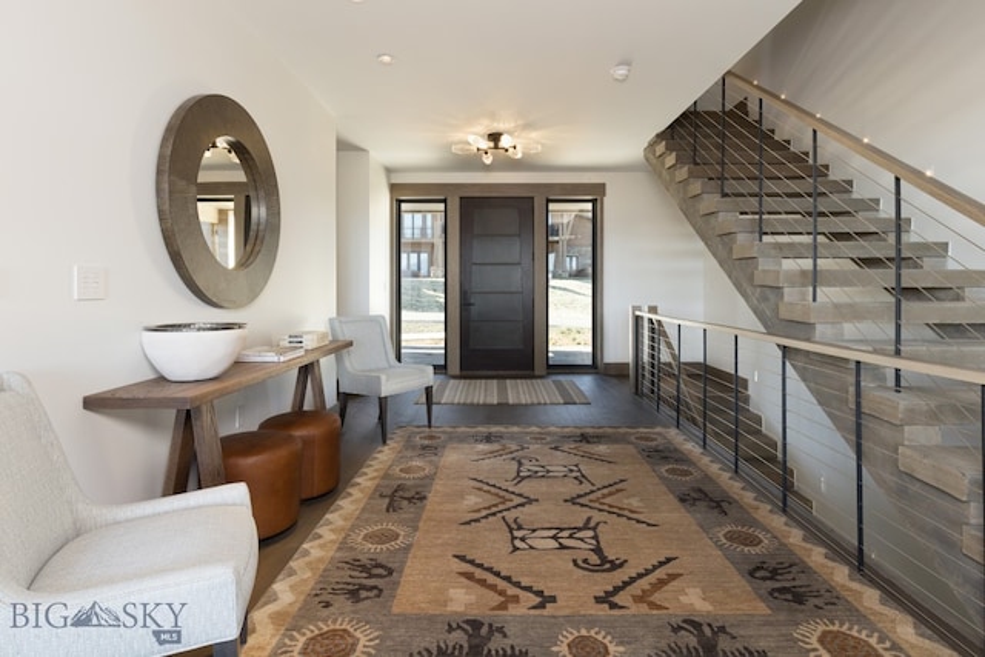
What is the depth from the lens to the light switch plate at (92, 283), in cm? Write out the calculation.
Opposite edges: (89, 265), (89, 301)
True size across the line of sight: about 12.4 cm
Apparent size = 301 - 265 = 36 px
Focal length: about 510 px
Depth = focal length * true size / apparent size = 510 * 12.4 / 36 = 175.7 cm
